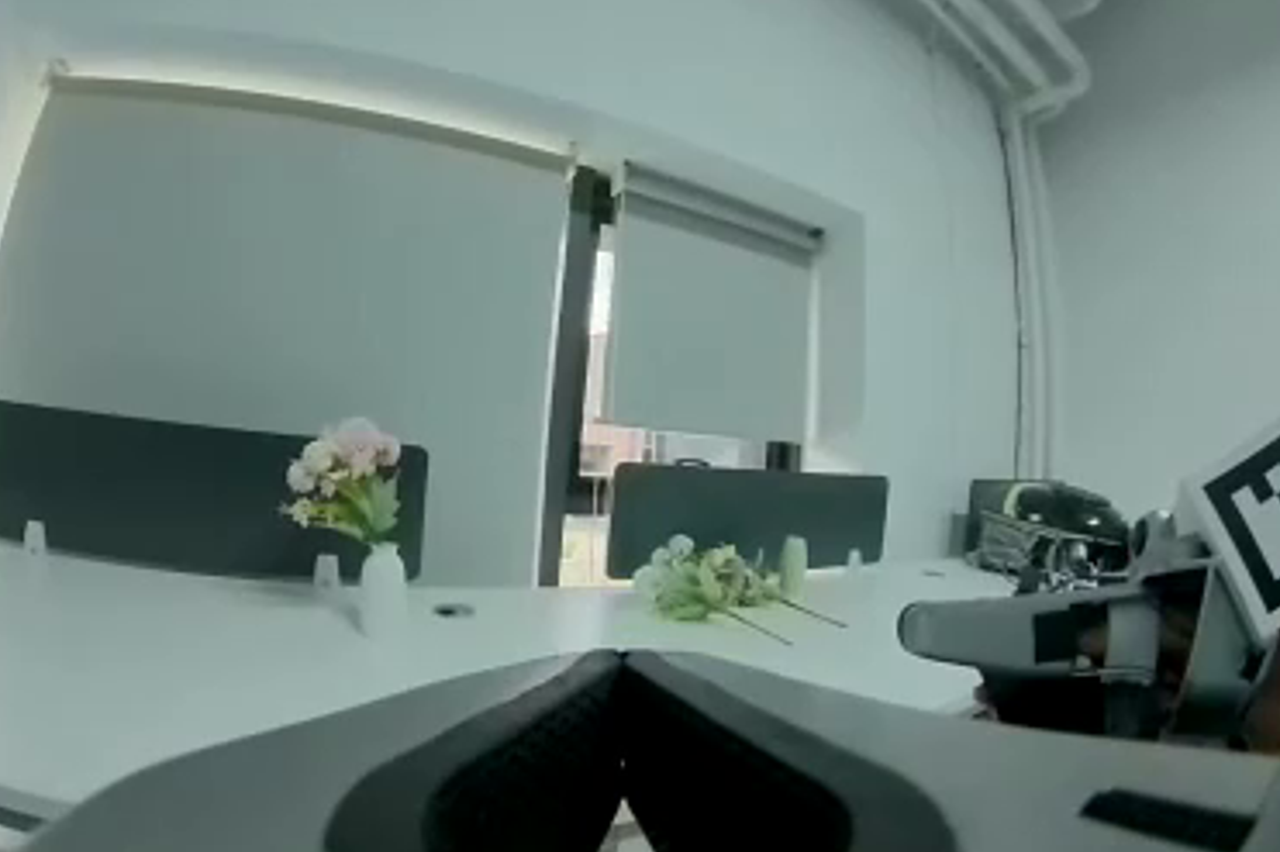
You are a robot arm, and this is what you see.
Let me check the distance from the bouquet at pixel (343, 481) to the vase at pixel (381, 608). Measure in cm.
I get 17.9 cm.
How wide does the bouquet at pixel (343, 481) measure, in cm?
That'd be about 13.8 cm.
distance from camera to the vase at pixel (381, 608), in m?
Close to 0.630 m.
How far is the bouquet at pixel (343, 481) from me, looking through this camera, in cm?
60.9 cm.
